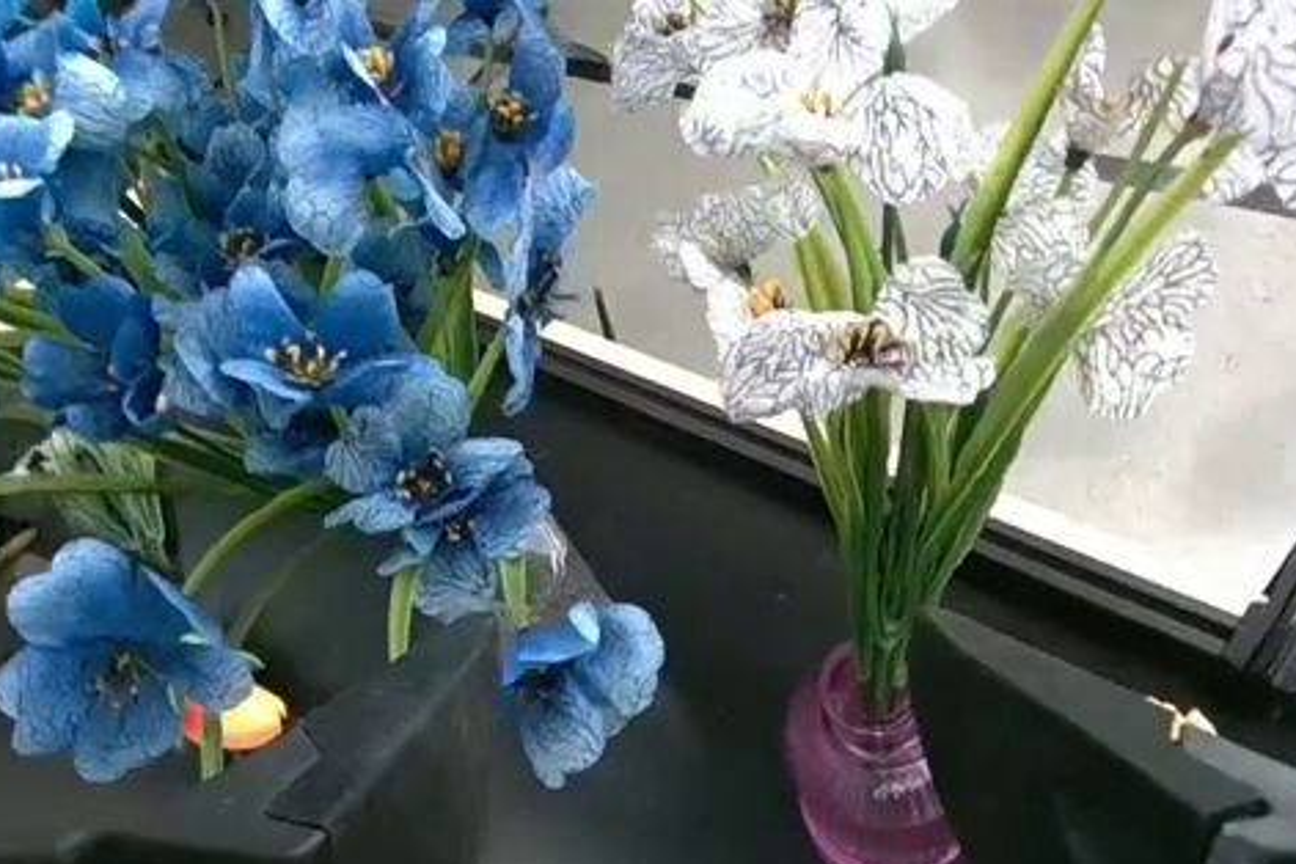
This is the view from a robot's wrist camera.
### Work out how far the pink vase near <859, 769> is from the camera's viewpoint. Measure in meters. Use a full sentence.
From where the picture was taken, the pink vase near <859, 769> is about 0.266 m away.

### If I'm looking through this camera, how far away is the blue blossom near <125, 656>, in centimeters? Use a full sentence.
From the viewpoint of this photo, the blue blossom near <125, 656> is 13.7 cm away.

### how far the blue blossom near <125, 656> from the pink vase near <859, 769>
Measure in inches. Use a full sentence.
Taking depth into account, the blue blossom near <125, 656> and the pink vase near <859, 769> are 8.0 in apart.

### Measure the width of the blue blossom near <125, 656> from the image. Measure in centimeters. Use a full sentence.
The real width of the blue blossom near <125, 656> is roughly 3.5 cm.

